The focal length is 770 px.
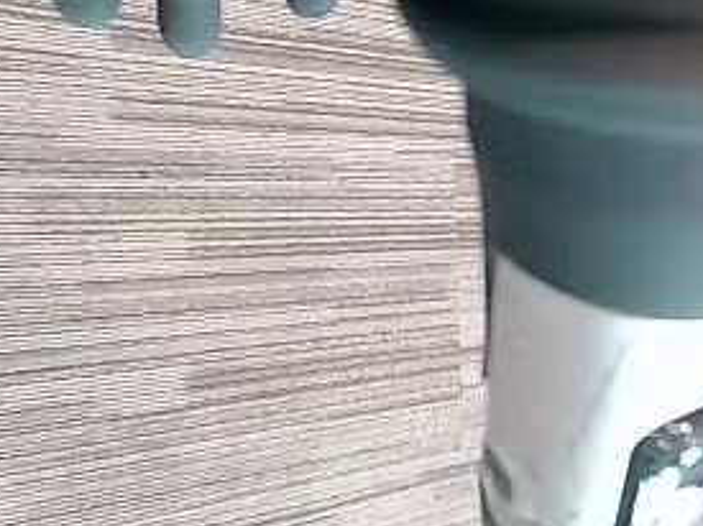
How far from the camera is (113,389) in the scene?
0.63 meters

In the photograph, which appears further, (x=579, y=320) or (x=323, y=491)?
(x=323, y=491)

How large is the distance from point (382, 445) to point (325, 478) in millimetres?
68

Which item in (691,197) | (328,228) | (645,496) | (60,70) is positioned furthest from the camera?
(328,228)

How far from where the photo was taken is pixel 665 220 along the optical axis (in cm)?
6.5

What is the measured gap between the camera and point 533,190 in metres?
0.07

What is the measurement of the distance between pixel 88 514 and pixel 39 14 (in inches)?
15.58

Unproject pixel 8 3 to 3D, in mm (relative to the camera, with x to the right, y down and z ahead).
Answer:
(-264, -199, 560)

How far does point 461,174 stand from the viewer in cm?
83.3

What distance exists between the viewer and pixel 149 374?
64.3 centimetres

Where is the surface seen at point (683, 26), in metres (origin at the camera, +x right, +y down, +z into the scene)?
(0.024, -0.018, 0.057)

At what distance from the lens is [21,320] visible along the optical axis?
1.907ft

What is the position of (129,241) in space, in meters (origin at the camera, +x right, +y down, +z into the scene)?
(-0.185, -0.019, 0.626)

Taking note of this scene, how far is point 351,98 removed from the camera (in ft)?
2.45

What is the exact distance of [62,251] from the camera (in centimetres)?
59.5

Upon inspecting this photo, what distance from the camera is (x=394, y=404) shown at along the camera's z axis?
2.596 ft

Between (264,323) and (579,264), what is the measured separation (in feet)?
2.11

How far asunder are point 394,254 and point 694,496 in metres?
0.70

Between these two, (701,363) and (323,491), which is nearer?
(701,363)

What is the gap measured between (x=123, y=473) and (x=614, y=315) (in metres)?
0.62

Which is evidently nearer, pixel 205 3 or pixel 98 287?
pixel 205 3

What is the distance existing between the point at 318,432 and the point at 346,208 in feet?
0.70

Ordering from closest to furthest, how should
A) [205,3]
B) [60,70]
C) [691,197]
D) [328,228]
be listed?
1. [691,197]
2. [205,3]
3. [60,70]
4. [328,228]
